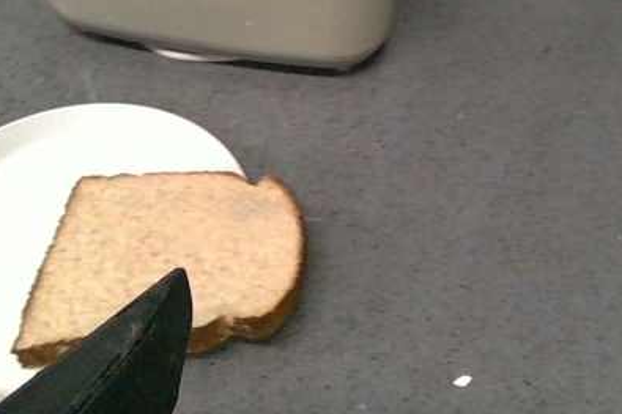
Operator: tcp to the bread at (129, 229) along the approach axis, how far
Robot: approx. 19.0 centimetres
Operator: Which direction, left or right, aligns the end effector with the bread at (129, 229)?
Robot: left
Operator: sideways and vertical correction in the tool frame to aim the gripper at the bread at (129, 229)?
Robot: 14.5 centimetres left and 13.5 centimetres down
